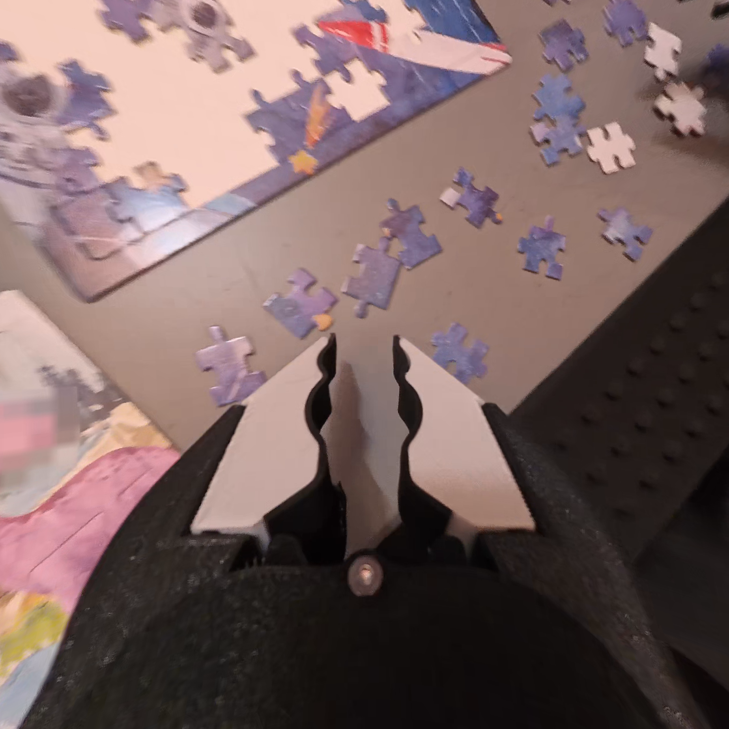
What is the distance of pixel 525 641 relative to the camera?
0.044m

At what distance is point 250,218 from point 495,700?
0.203 m

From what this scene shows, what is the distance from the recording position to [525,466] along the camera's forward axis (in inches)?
2.93

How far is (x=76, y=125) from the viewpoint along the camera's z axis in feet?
0.547

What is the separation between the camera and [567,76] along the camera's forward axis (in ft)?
0.735

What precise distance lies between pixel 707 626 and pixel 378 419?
18.2 cm

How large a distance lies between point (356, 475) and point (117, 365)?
0.443ft

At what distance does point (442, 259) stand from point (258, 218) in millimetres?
110

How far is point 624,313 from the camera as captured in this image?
0.679 feet

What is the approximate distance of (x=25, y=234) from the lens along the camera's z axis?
0.521ft

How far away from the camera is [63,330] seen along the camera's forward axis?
15.8 centimetres

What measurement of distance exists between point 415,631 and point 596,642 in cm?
2.6

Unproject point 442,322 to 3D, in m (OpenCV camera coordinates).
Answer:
(0.048, -0.026, 0.194)

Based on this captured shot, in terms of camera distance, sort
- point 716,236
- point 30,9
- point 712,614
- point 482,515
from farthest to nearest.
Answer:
point 716,236, point 30,9, point 712,614, point 482,515

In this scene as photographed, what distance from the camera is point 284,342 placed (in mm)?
177

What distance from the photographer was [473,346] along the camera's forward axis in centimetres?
19.5

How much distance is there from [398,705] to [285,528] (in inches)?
1.37

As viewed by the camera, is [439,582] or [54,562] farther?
[54,562]

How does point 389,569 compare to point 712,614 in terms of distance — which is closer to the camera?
point 389,569

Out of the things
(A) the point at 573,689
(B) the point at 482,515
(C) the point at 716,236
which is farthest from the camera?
(C) the point at 716,236

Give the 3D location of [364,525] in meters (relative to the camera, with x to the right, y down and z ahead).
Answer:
(0.000, 0.089, 0.175)

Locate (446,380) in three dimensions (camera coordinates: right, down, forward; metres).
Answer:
(0.027, 0.005, 0.104)

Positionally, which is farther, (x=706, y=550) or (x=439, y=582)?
(x=706, y=550)
